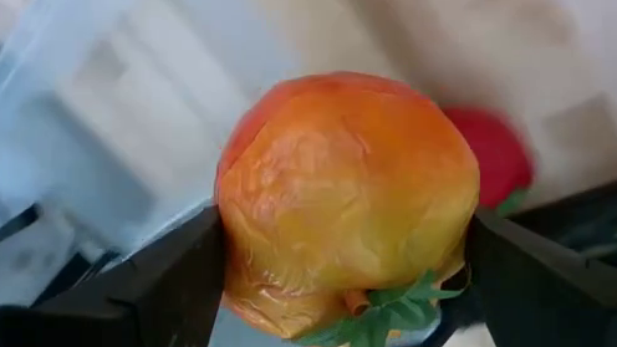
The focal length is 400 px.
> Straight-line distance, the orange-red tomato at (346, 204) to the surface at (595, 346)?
around 5cm
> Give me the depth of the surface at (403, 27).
around 22cm
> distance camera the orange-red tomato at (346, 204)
around 9cm
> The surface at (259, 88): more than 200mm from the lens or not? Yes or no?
yes
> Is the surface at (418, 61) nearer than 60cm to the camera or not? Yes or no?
yes
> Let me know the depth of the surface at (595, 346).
around 6cm
